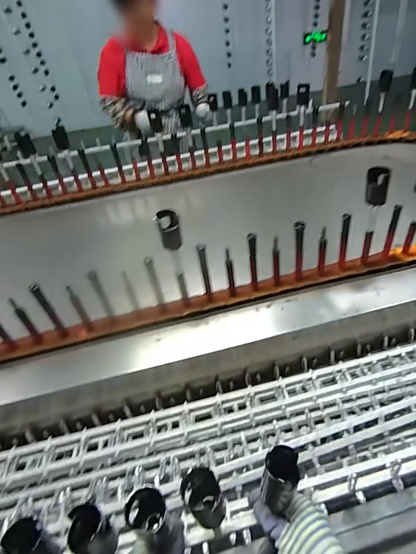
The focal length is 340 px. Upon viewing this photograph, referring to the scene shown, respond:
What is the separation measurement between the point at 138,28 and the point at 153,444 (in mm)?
1600

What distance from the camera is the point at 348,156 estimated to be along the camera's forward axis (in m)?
1.198

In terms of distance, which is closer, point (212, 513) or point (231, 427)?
point (212, 513)

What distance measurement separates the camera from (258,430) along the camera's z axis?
666 mm

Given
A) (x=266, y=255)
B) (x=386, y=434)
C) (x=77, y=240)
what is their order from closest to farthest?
1. (x=386, y=434)
2. (x=77, y=240)
3. (x=266, y=255)

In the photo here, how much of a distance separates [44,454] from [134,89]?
1.469m

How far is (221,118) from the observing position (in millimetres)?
1477

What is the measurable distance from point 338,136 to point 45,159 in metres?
1.062

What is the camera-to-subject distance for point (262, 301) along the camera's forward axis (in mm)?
726

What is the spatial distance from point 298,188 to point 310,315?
0.734 meters

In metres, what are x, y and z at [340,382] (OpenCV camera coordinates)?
(0.276, 0.219, 0.701)

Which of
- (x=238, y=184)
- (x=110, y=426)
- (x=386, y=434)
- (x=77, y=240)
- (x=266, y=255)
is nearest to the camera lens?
(x=386, y=434)

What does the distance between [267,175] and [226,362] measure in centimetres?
78.7

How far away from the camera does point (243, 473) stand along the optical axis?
605mm

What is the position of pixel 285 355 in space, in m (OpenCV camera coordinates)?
(0.180, 0.179, 0.780)

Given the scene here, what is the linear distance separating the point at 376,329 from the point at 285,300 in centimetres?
24.2

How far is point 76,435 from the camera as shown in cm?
71.3

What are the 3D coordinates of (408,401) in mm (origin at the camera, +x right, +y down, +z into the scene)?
(388, 240, 648)

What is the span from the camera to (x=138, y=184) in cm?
121.6

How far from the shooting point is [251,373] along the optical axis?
0.745m

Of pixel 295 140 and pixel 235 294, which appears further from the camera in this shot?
pixel 295 140

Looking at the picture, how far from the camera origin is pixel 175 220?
1.968 feet

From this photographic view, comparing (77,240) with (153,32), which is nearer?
(77,240)
